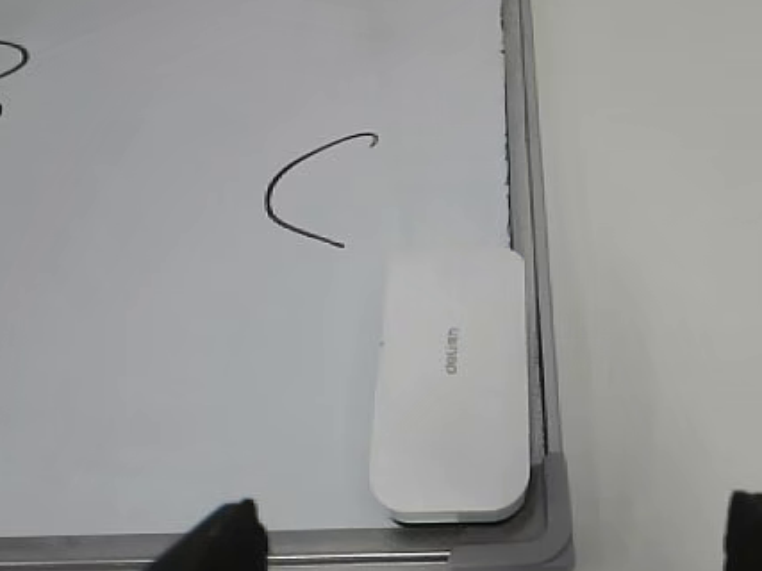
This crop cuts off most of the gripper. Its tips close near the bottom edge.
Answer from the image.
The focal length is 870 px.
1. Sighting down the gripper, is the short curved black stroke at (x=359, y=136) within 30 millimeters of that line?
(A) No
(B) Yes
(A) No
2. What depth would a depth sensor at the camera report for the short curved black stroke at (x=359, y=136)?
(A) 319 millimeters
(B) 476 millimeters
(B) 476 millimeters
